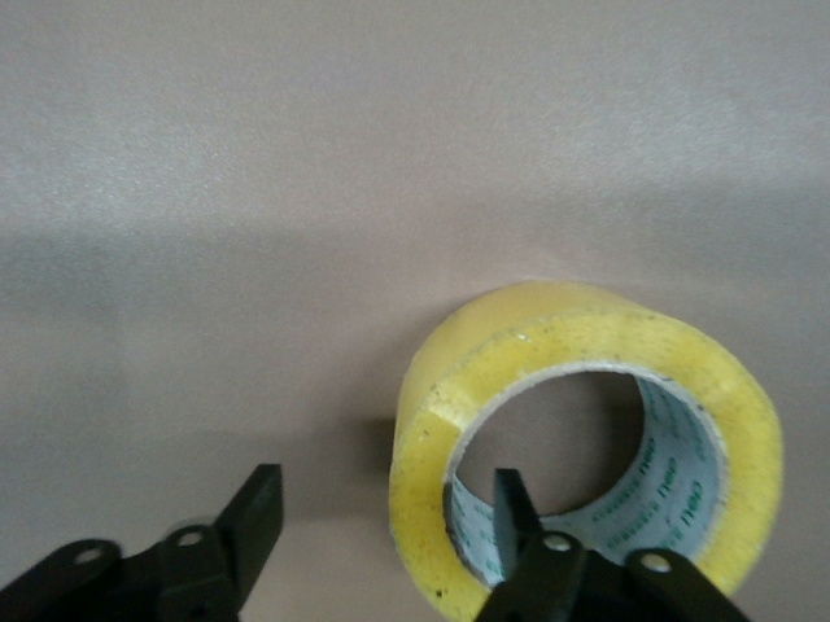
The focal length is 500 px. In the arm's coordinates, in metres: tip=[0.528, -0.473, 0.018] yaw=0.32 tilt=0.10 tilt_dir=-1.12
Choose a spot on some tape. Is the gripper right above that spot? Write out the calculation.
Tape: pixel (698, 491)
Spot straight below the gripper: (389, 480)
Gap right in the picture: about 0.090 m
Gap up in the picture: about 0.014 m (as if seen from straight overhead; perspective puts the point's pixel below the landing spot)
Picture right, in the arm's axes = (cos(yaw), sin(yaw)) = (cos(0.32), sin(0.32)) = (0.949, 0.315)
Picture up, in the arm's axes = (-sin(yaw), cos(yaw)) = (-0.315, 0.949)
Move = gap right * picture right + gap up * picture up = 0.090 * (0.949, 0.315) + 0.014 * (-0.315, 0.949) = (0.081, 0.042) m
Target = tip + move = (0.528, -0.473) + (0.081, 0.042) = (0.609, -0.431) m
Length of the move = sqrt(0.081^2 + 0.042^2) = 0.091 m
Lined up (within 0.02 m)? 0.091 >= 0.02, so no
